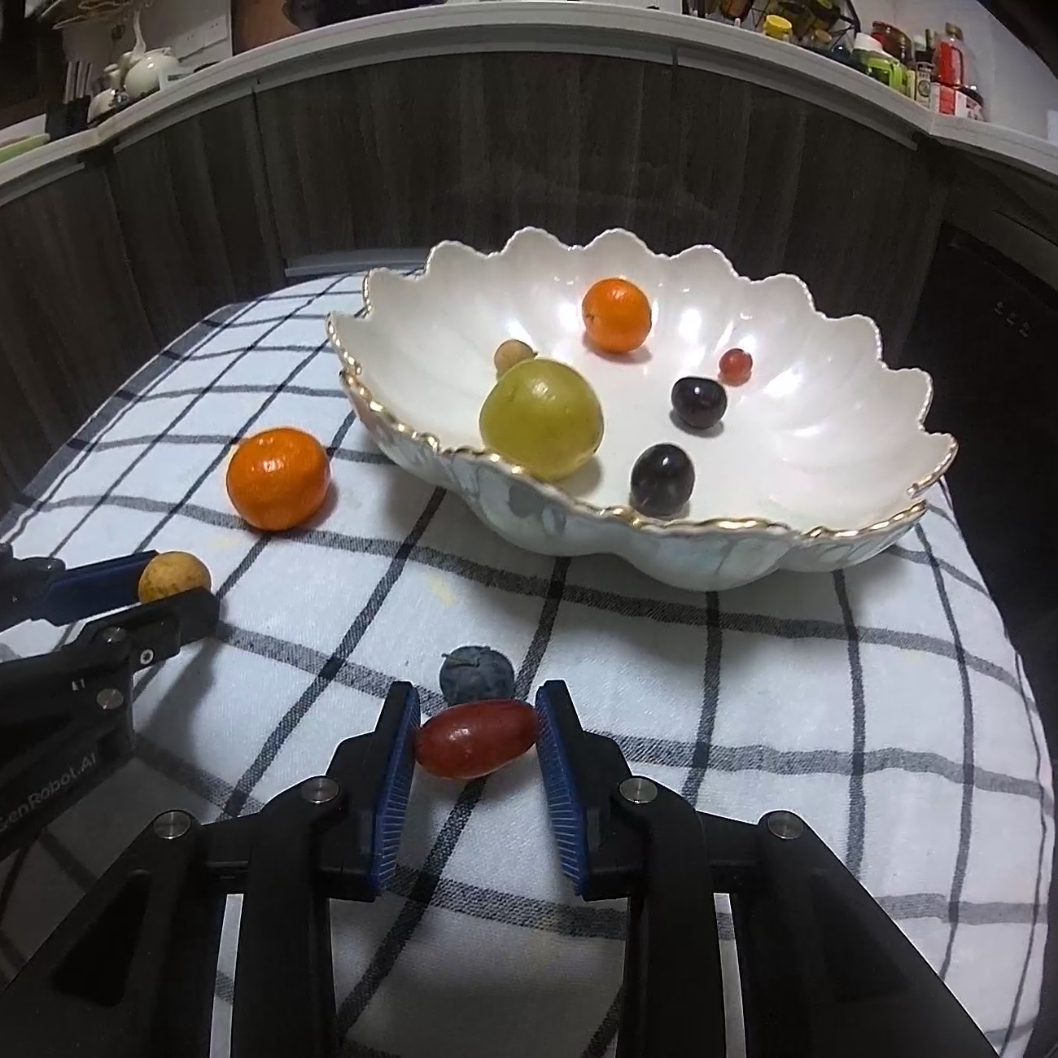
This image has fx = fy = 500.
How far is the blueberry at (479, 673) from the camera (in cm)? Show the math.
Actual size ~ 2.2 cm
Edges: (439, 679), (513, 668)
Size in pixels = sqrt((513 - 439)**2 + (679 - 668)**2) = 75 px
Depth = focal length * actual size / size in pixels = 500 * 2.2 / 75 = 14.7 cm
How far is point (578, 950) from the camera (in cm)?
9.8
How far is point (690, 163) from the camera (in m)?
0.45
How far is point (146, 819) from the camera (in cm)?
11.9
